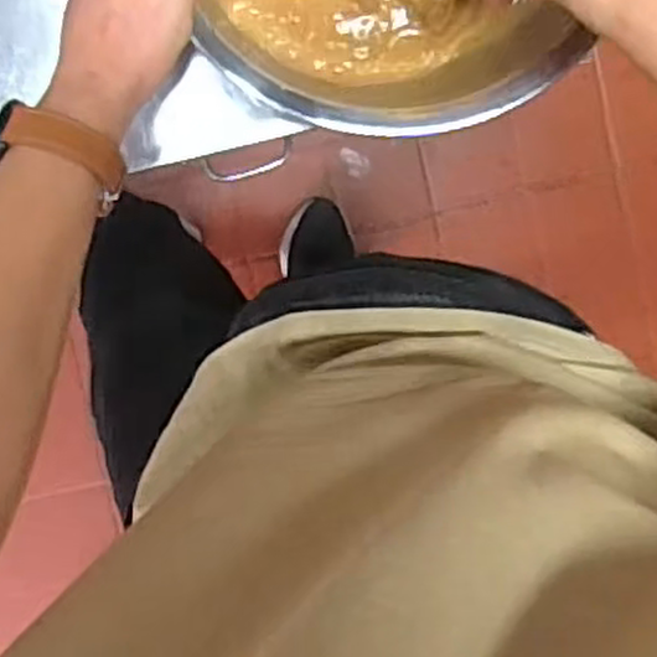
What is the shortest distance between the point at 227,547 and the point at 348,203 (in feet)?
3.782

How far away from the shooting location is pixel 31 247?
0.412 m

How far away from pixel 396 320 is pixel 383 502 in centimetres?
22.7

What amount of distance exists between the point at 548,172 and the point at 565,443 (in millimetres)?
1098

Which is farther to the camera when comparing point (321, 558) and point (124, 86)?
point (124, 86)

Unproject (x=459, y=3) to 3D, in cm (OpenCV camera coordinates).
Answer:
(8.7, -21.6, 60.9)

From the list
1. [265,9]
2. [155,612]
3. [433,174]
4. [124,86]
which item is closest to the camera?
[155,612]

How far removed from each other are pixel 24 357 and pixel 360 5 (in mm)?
350

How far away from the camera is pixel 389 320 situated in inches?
22.39

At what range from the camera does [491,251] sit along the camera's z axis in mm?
1488

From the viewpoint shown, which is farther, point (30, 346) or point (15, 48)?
point (15, 48)

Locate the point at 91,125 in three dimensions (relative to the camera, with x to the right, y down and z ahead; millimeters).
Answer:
(-122, -103, 461)

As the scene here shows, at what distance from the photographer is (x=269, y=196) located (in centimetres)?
146.9

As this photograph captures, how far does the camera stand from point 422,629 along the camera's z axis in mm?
294

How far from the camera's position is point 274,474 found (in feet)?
1.276

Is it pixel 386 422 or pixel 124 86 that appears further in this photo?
pixel 124 86

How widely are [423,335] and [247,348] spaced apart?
4.33 inches

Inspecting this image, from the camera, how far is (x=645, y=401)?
556 millimetres

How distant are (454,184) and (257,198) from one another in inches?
12.14

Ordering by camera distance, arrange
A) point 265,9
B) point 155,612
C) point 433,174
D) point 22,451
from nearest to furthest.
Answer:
point 155,612
point 22,451
point 265,9
point 433,174

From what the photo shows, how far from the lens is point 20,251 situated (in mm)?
410

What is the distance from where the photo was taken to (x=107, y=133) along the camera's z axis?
468 mm

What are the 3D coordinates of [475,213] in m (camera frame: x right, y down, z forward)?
(0.227, -0.181, 1.473)
